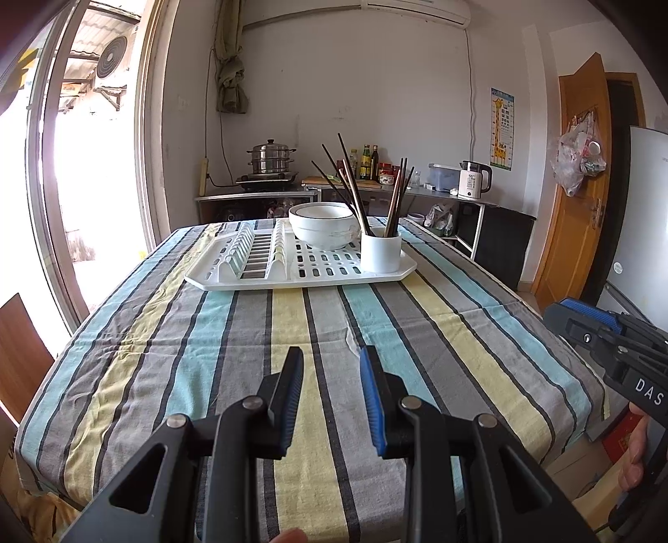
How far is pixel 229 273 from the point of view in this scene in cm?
36.8

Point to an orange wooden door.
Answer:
(576, 188)

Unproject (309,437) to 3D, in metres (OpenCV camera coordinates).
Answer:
(-0.016, 0.117, 0.175)

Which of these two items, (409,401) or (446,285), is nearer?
(409,401)

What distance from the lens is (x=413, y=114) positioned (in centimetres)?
144.5

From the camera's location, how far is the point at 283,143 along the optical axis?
1588mm

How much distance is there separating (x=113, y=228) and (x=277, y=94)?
4.684ft

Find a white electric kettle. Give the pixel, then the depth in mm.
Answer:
(474, 180), 1234 mm

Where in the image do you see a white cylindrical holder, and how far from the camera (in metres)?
(381,253), 0.394 metres

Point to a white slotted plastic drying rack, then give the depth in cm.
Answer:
(234, 282), 36.9 cm

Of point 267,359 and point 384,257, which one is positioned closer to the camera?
point 267,359

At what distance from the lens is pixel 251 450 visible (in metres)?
0.059

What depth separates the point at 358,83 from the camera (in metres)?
1.367

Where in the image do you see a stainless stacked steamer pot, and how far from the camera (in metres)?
(272, 157), 1.361 metres

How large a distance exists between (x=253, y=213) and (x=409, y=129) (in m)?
1.223

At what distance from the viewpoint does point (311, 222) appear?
0.447 meters

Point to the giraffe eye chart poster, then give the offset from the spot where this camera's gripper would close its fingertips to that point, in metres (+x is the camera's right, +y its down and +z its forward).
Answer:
[502,130], offset (1.361, -1.273, 1.268)

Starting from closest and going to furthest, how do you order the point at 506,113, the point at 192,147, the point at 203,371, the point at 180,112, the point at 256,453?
1. the point at 256,453
2. the point at 203,371
3. the point at 180,112
4. the point at 192,147
5. the point at 506,113

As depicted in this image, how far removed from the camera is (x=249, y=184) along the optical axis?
1.317 m

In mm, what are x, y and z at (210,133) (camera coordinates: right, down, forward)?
(-761, -972, 1290)

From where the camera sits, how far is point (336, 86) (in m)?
1.383

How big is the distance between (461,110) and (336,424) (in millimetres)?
2084

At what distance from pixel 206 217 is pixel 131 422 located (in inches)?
60.22
